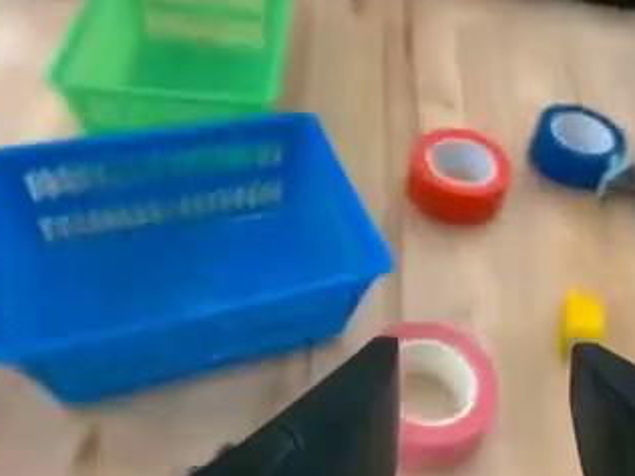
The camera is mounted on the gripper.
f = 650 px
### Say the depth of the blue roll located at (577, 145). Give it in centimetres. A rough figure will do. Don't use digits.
forty centimetres

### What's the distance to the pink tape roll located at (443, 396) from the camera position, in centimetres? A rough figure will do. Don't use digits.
thirty centimetres

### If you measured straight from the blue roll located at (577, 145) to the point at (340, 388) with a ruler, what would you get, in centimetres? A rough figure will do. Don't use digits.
thirty-seven centimetres

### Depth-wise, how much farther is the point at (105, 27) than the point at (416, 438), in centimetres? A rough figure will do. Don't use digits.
seventeen centimetres

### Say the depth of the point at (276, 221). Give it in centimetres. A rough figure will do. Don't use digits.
thirty-seven centimetres

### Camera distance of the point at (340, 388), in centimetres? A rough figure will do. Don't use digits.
nine centimetres

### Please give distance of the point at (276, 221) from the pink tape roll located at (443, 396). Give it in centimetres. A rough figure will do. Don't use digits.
fourteen centimetres

